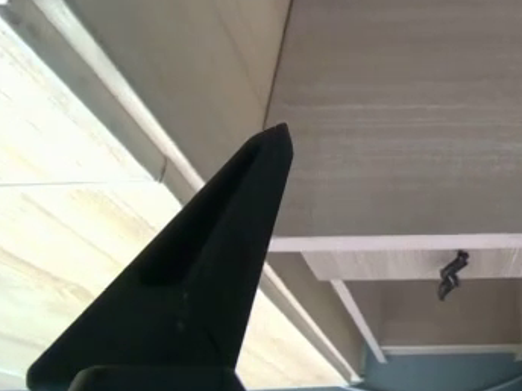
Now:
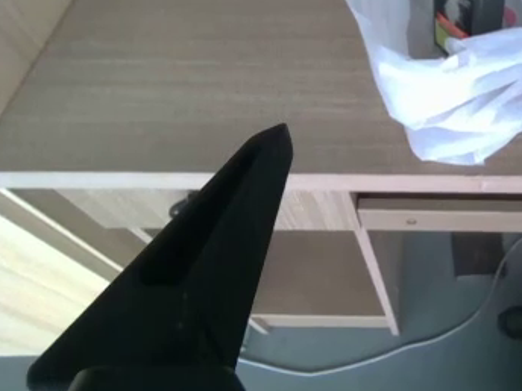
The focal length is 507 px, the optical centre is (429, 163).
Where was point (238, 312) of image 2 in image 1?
on the gripper
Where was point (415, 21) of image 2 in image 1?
out of view
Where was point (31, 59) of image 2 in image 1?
[265, 107]
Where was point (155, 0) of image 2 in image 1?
[371, 36]
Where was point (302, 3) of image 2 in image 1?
out of view
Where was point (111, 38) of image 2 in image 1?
[340, 80]
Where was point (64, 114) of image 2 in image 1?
[321, 168]
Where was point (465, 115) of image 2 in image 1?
out of view
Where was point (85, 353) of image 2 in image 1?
on the gripper
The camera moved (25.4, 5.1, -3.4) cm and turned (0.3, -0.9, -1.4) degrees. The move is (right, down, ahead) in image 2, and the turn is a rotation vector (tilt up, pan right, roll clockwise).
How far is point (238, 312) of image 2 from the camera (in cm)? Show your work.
In image 1: it moves with the camera, so can't triangulate
Estimated depth: about 10.0 cm
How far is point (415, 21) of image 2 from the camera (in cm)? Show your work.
In image 1: out of view, so can't triangulate
Estimated depth: about 51.2 cm
